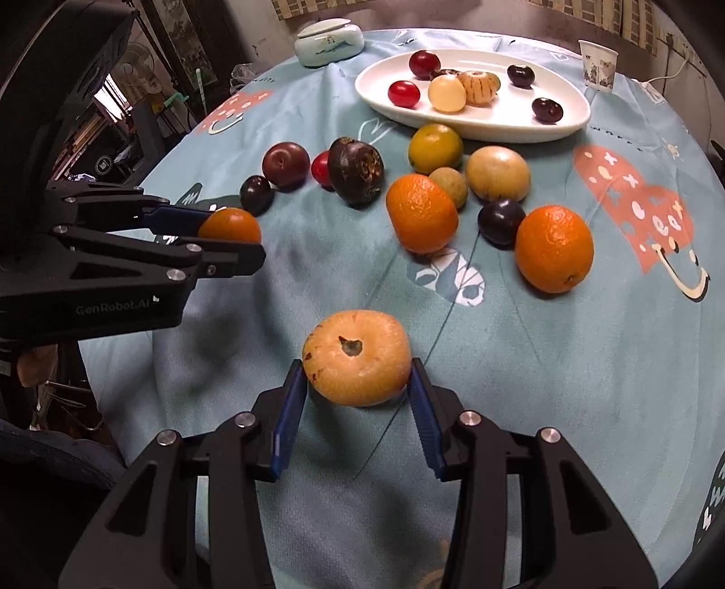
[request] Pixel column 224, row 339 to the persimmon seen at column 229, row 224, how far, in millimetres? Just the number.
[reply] 75
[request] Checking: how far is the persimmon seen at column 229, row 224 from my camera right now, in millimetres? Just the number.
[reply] 136
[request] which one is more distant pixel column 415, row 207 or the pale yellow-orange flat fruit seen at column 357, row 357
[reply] pixel column 415, row 207
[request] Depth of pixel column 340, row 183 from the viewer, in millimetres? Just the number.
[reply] 172
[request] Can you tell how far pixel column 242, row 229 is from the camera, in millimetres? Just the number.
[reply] 139
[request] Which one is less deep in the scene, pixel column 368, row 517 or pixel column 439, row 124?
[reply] pixel column 368, row 517
